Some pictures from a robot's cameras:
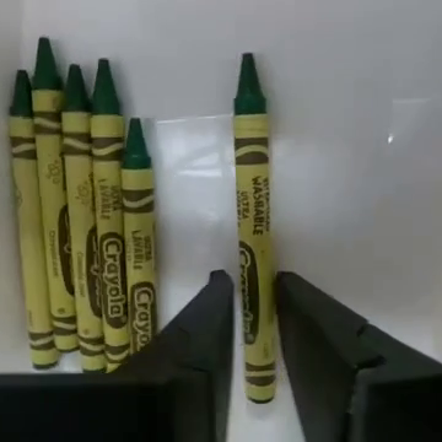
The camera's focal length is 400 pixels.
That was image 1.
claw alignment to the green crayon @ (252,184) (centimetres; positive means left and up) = (0.3, 2.9)
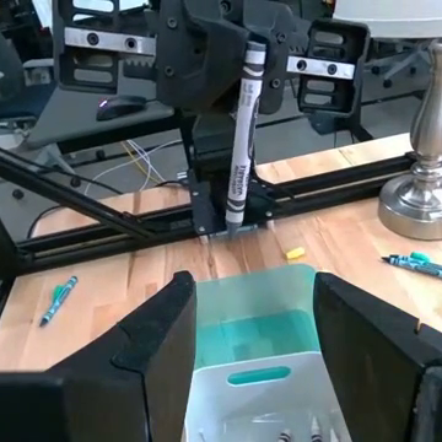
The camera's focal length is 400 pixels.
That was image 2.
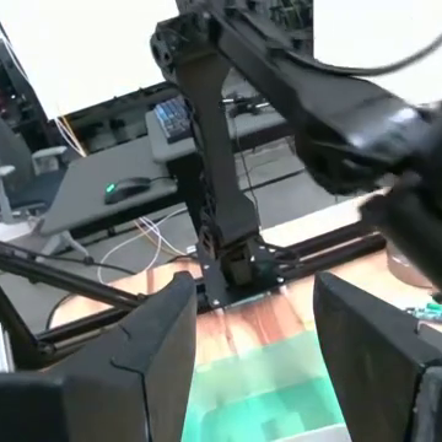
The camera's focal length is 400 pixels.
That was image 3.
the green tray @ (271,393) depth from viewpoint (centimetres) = 48.0
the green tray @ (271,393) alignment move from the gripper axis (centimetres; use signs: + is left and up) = (-4.7, -30.9)
